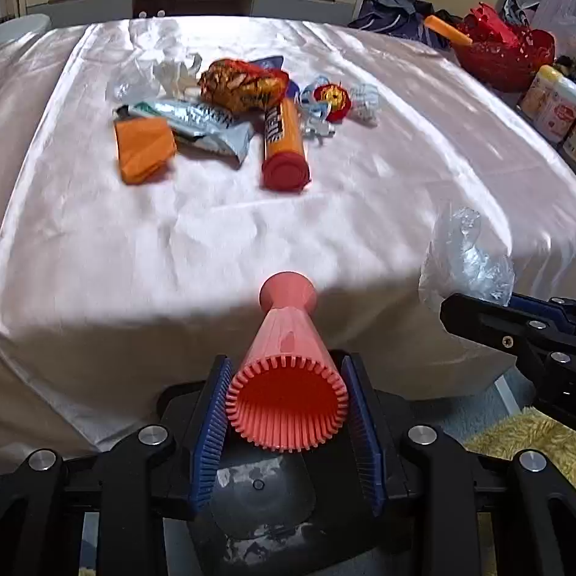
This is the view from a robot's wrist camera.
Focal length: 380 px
(1) Tell me the distance from the viewpoint to the silver wrapper @ [195, 121]. Use mm. Leave out the unit.
Solution: 271
(2) Locate the orange snack bag and estimate the distance from the camera (mm).
Solution: [243, 85], 264 millimeters
(3) Where in the image can you see a white wad?
Solution: [363, 102]
(4) Do you have the red cap in sight?
Solution: Yes
